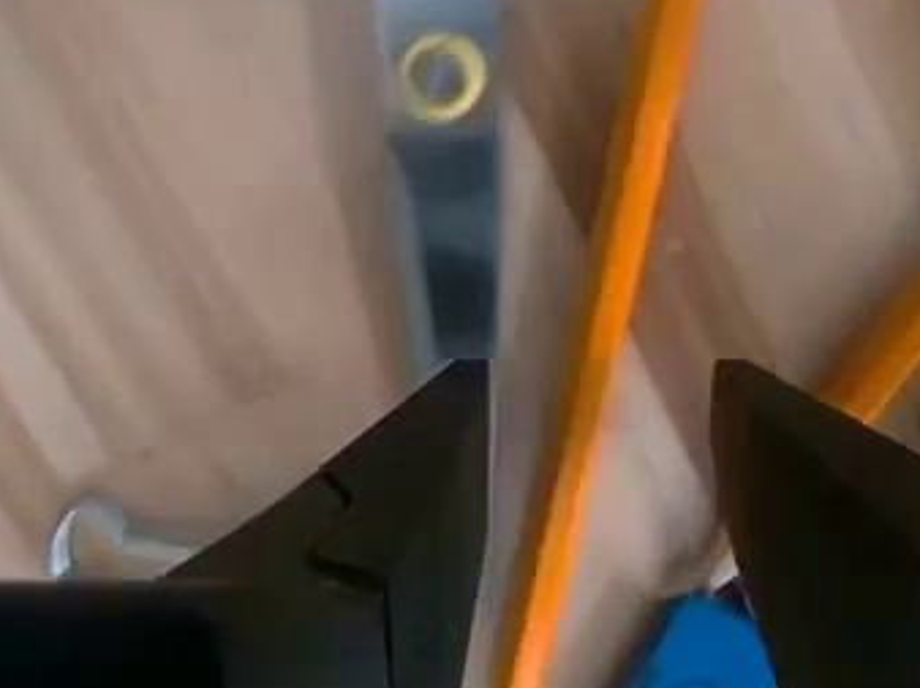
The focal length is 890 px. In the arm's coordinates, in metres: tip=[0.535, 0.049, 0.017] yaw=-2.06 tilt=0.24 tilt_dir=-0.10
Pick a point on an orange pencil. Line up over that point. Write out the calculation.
Orange pencil: pixel (630, 216)
Where the gripper would land: (617, 375)
Error right in the image ≈ 0.001 m
Error up in the image ≈ 0.021 m
Image right, in the arm's axes = (cos(yaw), sin(yaw)) = (cos(-2.06), sin(-2.06)) = (-0.470, -0.883)
Image up, in the arm's axes = (-sin(yaw), cos(yaw)) = (0.883, -0.470)
Move = error right × image right + error up × image up = 0.001 × (-0.470, -0.883) + 0.021 × (0.883, -0.470) = (0.018, -0.011) m
Goal = tip + move = (0.535, 0.049) + (0.018, -0.011) = (0.553, 0.038) m
Length of the move = √(0.018² + (-0.011)²) = 0.021 m
Lined up to begin with (within 0.02 m)? 0.021 ≥ 0.02, so no
